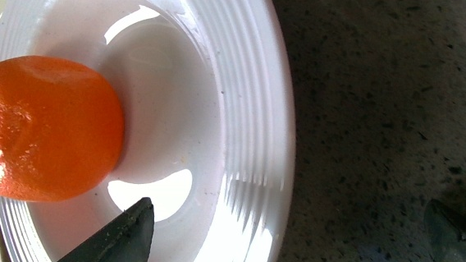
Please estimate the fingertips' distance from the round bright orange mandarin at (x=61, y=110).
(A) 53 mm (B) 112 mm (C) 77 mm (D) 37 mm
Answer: (B)
